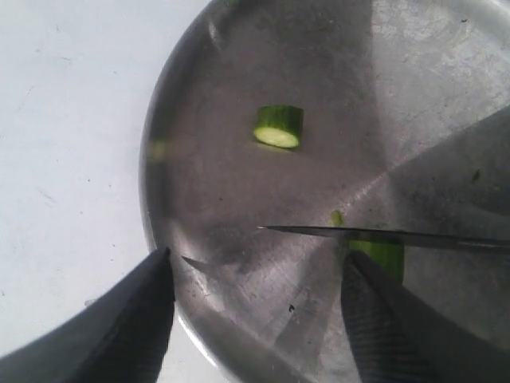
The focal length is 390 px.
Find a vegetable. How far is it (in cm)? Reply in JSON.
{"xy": [386, 257], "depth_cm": 17.0}
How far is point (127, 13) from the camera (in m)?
0.237
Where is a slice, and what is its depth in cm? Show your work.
Location: (279, 127)
Opposite edges: (256, 122), (301, 129)
Span in the image = √((301 - 256)² + (129 - 122)²) = 46 px
Real span ≈ 2.1 cm
Depth = focal length × real span / span in the image = 390 × 2.1 / 46 = 17.8 cm
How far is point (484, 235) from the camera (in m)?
0.191
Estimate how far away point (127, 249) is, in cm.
21.1
